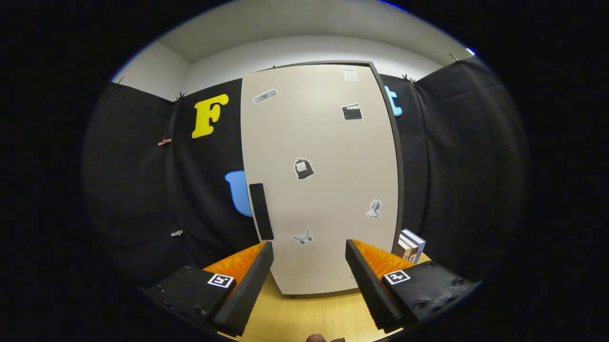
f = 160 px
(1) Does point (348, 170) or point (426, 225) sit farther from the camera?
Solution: point (426, 225)
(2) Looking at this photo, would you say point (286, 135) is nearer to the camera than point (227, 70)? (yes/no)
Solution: yes
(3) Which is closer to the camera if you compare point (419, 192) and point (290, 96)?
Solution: point (290, 96)
